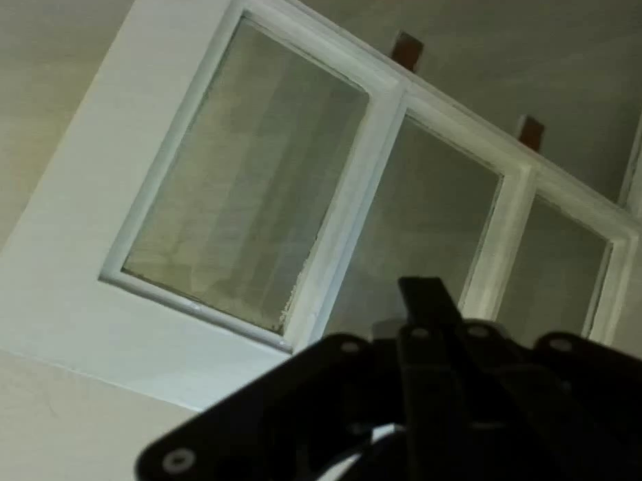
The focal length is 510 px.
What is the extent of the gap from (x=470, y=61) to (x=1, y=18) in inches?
16.44

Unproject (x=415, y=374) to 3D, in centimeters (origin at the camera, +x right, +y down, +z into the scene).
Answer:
(1.9, 2.7, 10.2)

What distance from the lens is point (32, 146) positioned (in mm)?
406

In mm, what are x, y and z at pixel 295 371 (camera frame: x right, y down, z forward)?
(-6, 29, 111)

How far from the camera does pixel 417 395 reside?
9.5 cm

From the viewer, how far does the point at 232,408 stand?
9.8 cm

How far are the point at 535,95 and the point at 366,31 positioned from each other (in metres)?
0.19

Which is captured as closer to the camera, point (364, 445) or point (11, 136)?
point (364, 445)

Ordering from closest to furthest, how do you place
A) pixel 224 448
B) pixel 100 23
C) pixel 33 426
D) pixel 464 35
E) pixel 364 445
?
pixel 224 448, pixel 364 445, pixel 33 426, pixel 100 23, pixel 464 35

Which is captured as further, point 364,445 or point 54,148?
point 54,148

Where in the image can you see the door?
[354,199]

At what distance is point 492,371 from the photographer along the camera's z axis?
10.6 cm

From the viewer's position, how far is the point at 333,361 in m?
0.11

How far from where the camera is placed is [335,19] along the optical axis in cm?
48.0

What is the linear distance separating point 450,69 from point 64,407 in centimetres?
45.2

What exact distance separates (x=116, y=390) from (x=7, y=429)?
0.08m

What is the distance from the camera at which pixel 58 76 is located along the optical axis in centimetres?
41.8

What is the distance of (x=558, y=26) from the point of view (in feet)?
1.76
